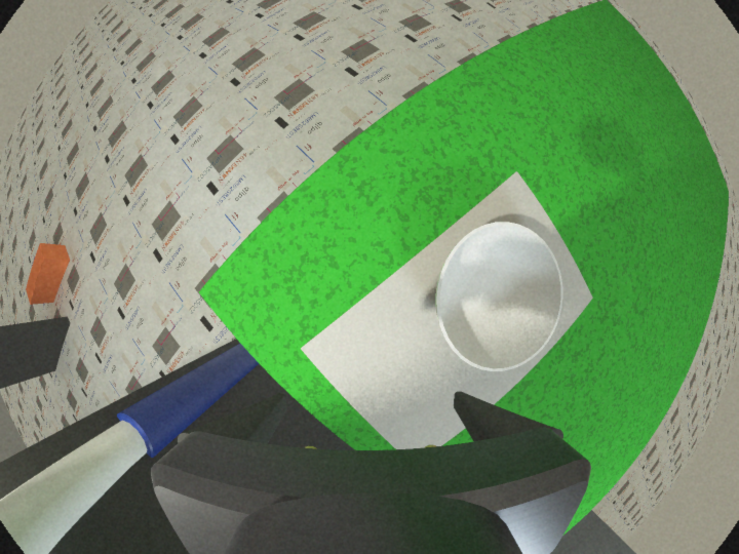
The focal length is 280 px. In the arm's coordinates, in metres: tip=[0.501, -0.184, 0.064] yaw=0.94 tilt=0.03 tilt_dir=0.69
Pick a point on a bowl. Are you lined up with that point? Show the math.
Bowl: pixel (499, 297)
Going straight down, the gripper lands at: (364, 339)
Offset right in the image ~ 0.151 m
Offset up in the image ~ 0.042 m
Image right, in the arm's axes = (cos(yaw), sin(yaw)) = (cos(0.94), sin(0.94)) = (0.590, 0.808)
Image up, in the arm's axes = (-sin(yaw), cos(yaw)) = (-0.808, 0.590)
Move = offset right * image right + offset up * image up = 0.151 * (0.590, 0.808) + 0.042 * (-0.808, 0.590) = (0.055, 0.147) m
New position = tip + move = (0.501, -0.184) + (0.055, 0.147) = (0.556, -0.037) m
Length of the move = sqrt(0.055**2 + 0.147**2) = 0.157 m
Lined up (within 0.02 m)? 0.157 >= 0.02, so no
